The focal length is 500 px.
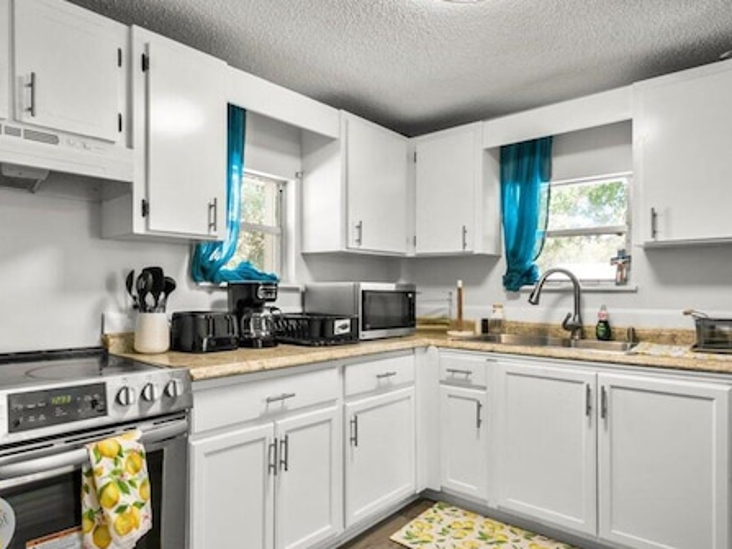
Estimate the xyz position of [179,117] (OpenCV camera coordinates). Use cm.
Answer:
(-79, -66, 206)

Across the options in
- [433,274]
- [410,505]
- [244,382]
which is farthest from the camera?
[433,274]

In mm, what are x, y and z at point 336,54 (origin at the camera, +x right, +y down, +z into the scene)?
(-155, -1088, 2499)

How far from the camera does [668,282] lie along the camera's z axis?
2852 mm

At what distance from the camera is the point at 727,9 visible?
2202 millimetres

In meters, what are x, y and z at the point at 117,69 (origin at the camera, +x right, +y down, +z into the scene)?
(-0.97, -0.79, 1.88)

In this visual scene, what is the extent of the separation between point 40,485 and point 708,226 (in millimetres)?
2882

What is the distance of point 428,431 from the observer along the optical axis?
9.26 feet

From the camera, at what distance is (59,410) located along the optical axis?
1.33 meters

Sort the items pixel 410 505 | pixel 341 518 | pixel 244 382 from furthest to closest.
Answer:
pixel 410 505
pixel 341 518
pixel 244 382

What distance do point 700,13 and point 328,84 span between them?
1.71m

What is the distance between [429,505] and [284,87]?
248cm

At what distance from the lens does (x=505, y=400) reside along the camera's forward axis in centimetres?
260

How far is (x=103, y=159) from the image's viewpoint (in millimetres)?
1756

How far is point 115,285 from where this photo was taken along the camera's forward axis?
7.08 feet

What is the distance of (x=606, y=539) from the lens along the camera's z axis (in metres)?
2.31

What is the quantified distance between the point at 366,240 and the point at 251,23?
1.36 m

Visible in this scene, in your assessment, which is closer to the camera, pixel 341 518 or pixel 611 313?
pixel 341 518

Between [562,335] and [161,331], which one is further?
[562,335]

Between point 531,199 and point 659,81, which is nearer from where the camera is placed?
point 659,81

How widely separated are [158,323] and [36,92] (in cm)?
96

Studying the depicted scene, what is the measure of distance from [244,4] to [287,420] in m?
1.72

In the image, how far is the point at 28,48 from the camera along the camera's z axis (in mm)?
1631
